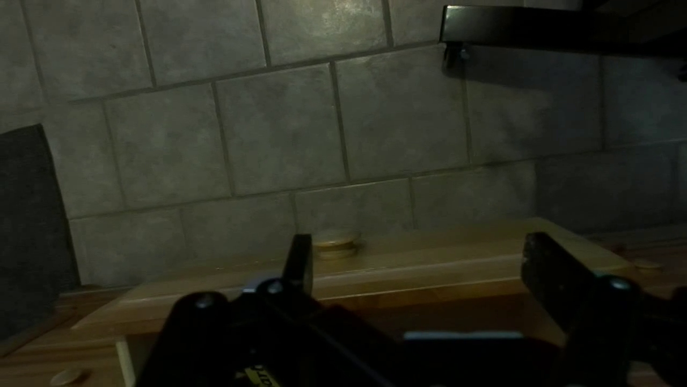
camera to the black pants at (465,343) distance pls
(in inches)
I can't spot any black pants.

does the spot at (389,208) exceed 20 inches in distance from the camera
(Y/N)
Y

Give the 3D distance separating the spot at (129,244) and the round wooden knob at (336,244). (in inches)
Approximately 38.8 inches

